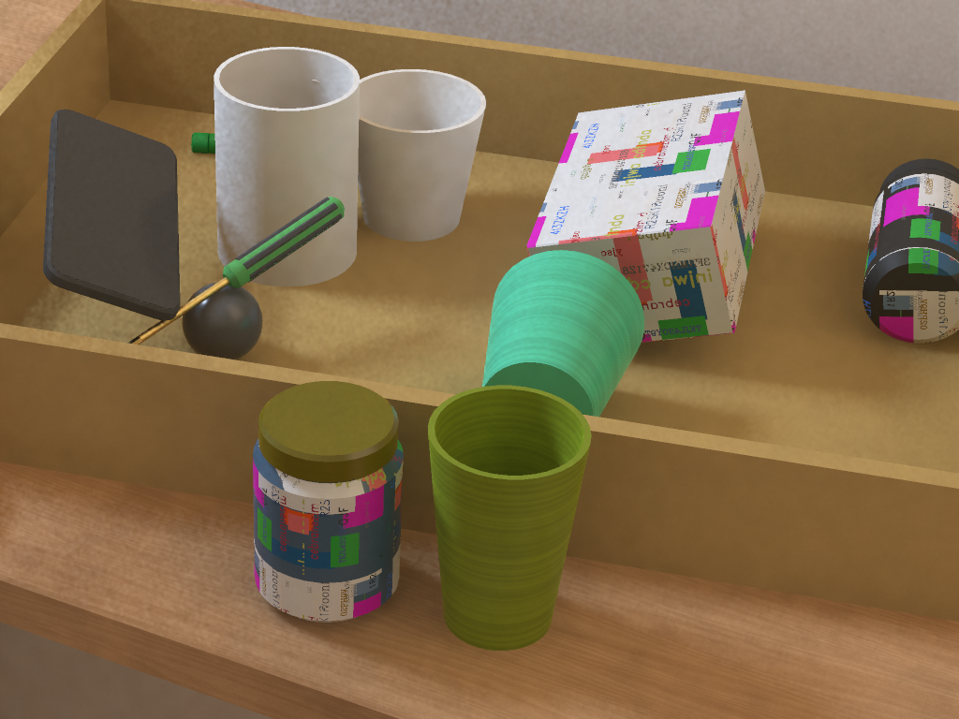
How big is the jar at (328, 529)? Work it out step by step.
True size ~ 10.9 cm
Endpoints: (328, 381), (328, 622)
Size in the image = 622 - 381 = 241 px
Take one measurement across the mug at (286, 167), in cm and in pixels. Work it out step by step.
True size ~ 13.6 cm
Endpoints: (286, 47), (286, 286)
Size in the image = 286 - 47 = 239 px
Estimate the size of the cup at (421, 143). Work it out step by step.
True size ~ 10.4 cm
Endpoints: (420, 241), (423, 70)
Size in the image = sqrt((423 - 420)**2 + (241 - 70)**2) = 171 px
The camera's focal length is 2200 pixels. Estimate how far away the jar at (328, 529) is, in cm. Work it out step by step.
Depth = focal length * true size / size in the image = 2200 * 10.9 / 241 = 99.5 cm
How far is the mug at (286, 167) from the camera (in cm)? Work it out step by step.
Depth = focal length * true size / size in the image = 2200 * 13.6 / 239 = 125.2 cm
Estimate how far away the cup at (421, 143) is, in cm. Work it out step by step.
Depth = focal length * true size / size in the image = 2200 * 10.4 / 171 = 133.8 cm
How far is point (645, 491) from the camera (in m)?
1.025
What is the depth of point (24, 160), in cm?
129.6
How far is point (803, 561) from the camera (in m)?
1.028
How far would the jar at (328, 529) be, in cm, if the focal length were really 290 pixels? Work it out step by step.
Depth = focal length * true size / size in the image = 290 * 10.9 / 241 = 13.1 cm
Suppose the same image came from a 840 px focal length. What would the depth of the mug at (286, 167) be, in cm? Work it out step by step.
Depth = focal length * true size / size in the image = 840 * 13.6 / 239 = 47.8 cm
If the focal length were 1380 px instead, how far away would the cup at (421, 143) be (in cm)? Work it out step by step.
Depth = focal length * true size / size in the image = 1380 * 10.4 / 171 = 83.9 cm
